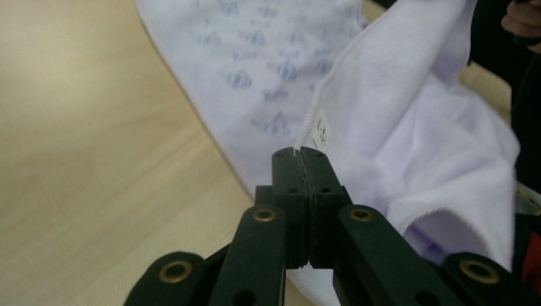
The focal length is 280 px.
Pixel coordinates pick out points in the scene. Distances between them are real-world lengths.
- Determine the distance from the point at (359, 128) to the point at (123, 83). Round it. Reply in plain English.
- 7 inches
- Compute the depth of the point at (158, 161) in camera coordinates. Round it. Reply in plain English.
- It's roughly 7 inches from the lens.
- What depth does the camera see the point at (160, 190) at? Round it. Reply in plain English.
- Roughly 6 inches.
- Tell me the distance from the viewpoint to the point at (19, 52). Round it. Reply in plain English.
- Somewhere near 7 inches.
- What's the z-distance of the point at (38, 17) from the camera? Round it. Reply in plain English.
- Depth: 8 inches.
- What is the distance between the camera and the point at (123, 83)? Round it. Reply in plain English.
- Roughly 8 inches.
- How far does the point at (359, 128) lie from the point of view of this shot? Round it. Reply in plain English.
- Depth: 8 inches.
- how far is the point at (19, 52) from the point at (158, 161) in real life
Round it. Reply in plain English.
- About 5 inches apart.
